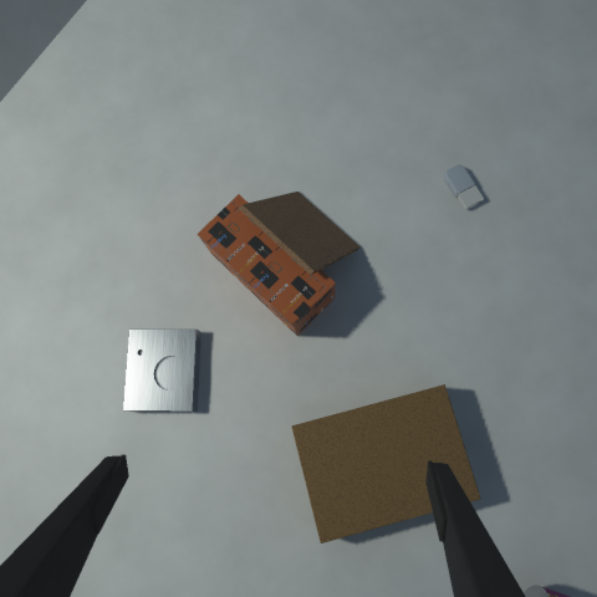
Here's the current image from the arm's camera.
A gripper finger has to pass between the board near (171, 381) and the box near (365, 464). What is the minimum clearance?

9.6 centimetres.

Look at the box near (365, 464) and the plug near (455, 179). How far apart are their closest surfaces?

18.5 centimetres.

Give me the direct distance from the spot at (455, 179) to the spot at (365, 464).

30.1 centimetres.

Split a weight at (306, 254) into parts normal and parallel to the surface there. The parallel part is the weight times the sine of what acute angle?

50 deg.

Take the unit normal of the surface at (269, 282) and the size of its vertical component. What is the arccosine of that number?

0 deg.

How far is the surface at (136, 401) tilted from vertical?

90 deg.

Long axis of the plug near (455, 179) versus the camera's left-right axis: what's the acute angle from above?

62 deg.

